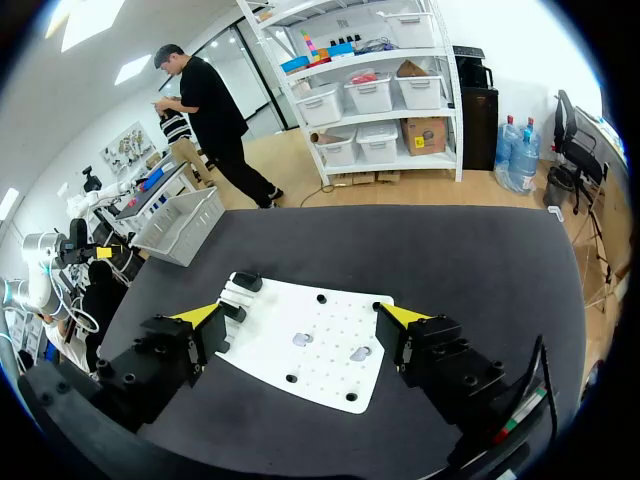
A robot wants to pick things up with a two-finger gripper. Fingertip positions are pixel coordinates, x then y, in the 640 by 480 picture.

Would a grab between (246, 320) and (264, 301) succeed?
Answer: No

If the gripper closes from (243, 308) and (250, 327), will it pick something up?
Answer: Yes

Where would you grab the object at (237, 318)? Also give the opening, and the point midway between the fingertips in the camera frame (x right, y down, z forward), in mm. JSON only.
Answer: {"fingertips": [[236, 327], [253, 309]], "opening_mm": 42, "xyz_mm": [-99, 135, 305]}

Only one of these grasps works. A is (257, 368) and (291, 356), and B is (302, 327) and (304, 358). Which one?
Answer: B

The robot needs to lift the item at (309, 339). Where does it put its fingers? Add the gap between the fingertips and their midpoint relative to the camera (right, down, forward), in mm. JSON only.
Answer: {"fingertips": [[287, 348], [324, 335]], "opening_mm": 54, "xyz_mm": [-3, 142, 250]}

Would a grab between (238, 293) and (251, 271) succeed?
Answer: Yes

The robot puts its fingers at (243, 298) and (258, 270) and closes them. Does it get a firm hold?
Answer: Yes

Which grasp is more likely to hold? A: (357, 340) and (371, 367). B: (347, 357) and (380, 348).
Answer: A

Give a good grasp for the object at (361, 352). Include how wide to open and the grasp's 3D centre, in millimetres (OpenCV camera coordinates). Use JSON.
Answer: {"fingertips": [[353, 347], [369, 362]], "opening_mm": 29, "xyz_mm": [64, 145, 217]}

